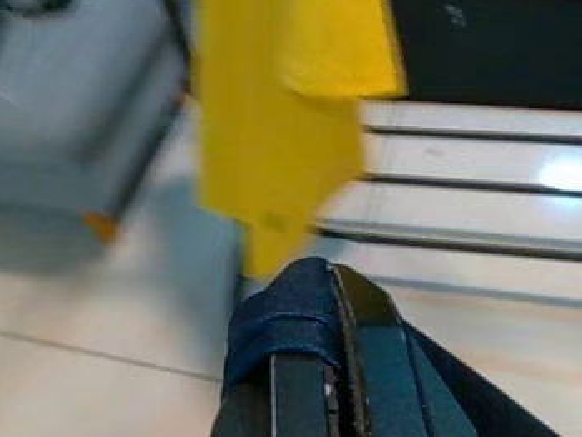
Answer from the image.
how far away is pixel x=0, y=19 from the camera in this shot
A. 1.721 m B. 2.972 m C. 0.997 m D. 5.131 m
C
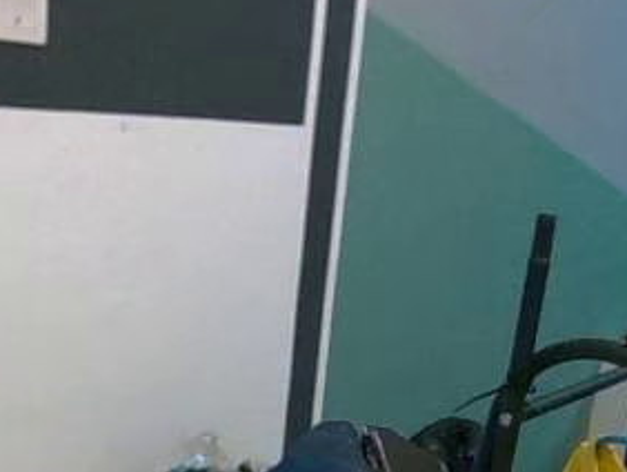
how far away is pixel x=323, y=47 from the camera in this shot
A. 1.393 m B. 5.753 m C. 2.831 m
A
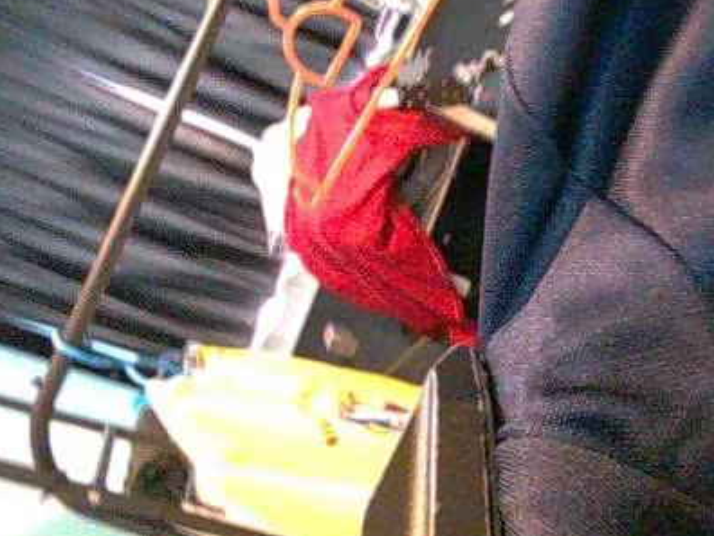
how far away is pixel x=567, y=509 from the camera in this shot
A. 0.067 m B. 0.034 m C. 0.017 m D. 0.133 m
A
